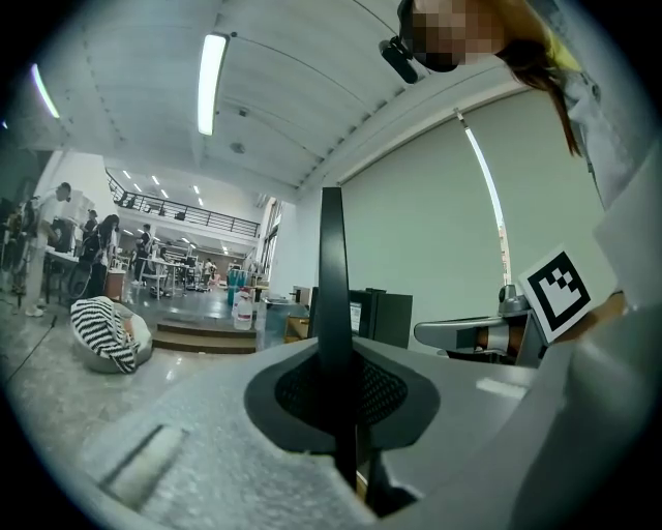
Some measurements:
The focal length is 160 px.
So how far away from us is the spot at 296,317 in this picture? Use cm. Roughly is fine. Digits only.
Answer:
162
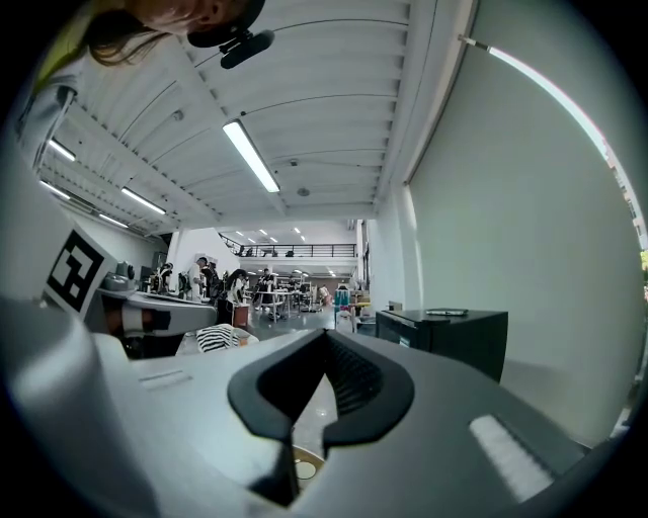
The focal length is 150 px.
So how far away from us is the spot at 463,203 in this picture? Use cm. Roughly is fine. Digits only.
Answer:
88
